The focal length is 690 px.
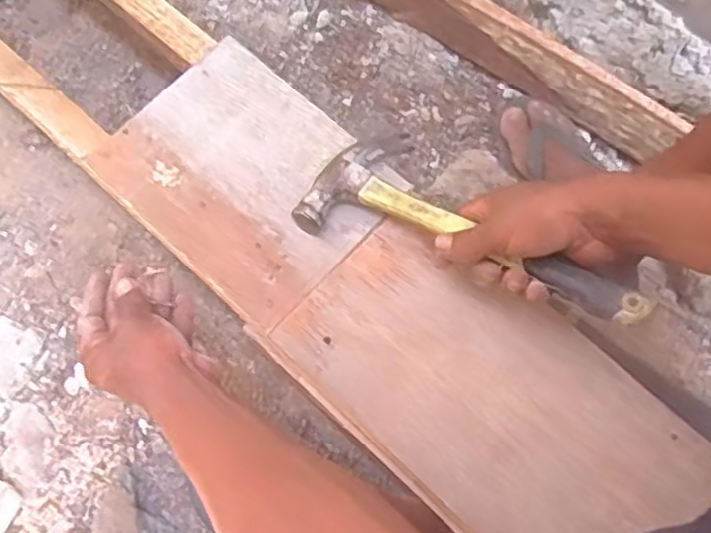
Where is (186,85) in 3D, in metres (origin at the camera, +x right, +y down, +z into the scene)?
(-0.152, -0.163, 0.622)

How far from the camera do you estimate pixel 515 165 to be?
2.483ft

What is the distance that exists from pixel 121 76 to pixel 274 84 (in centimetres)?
25.0

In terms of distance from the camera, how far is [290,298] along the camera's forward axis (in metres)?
0.571

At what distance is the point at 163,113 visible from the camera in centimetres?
61.4

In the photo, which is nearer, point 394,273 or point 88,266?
point 394,273

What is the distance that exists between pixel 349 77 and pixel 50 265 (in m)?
0.385

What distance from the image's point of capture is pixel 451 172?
757mm

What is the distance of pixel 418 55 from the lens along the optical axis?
0.818 metres

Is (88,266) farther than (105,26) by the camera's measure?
No

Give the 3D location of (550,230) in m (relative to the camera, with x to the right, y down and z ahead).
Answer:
(0.132, -0.025, 0.468)

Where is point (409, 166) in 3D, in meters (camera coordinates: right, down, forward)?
(0.060, -0.112, 0.777)

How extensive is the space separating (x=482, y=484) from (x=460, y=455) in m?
0.027

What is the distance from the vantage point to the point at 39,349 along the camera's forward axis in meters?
0.665

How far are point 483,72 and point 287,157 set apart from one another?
330 millimetres

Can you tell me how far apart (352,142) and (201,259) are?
167 mm

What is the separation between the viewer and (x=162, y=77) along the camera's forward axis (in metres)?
0.786

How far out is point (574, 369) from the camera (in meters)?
0.555

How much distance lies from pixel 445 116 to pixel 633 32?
0.249 meters

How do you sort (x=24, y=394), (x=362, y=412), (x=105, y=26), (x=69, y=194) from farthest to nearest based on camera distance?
(x=105, y=26) > (x=69, y=194) > (x=24, y=394) > (x=362, y=412)

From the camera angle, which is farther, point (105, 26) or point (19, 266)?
point (105, 26)

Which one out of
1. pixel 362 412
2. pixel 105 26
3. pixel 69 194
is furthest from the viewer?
pixel 105 26

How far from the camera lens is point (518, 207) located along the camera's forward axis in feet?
1.582
